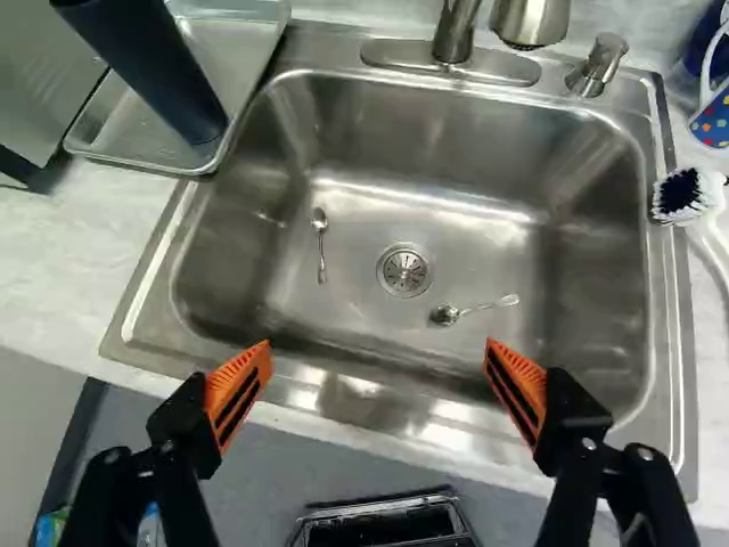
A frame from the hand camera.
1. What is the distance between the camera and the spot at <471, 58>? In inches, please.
15.1 in.
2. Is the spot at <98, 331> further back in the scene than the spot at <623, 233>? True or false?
False.
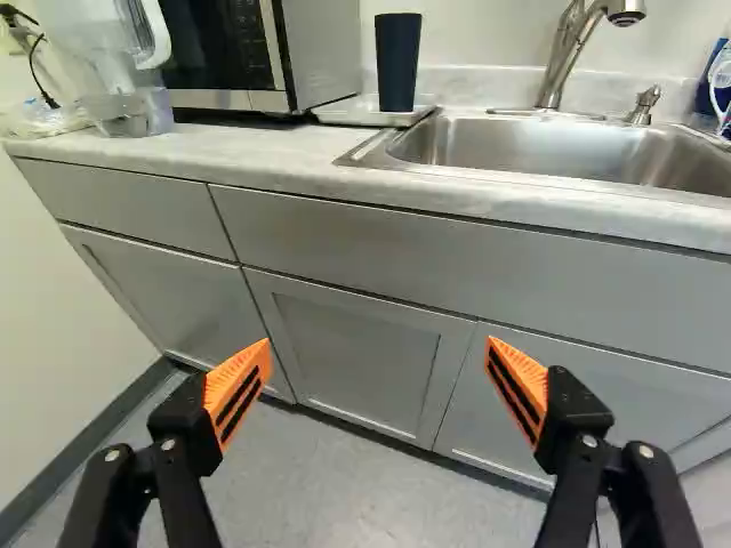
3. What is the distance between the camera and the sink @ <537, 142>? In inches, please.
25.1 in.
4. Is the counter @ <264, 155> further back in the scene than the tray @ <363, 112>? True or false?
False.
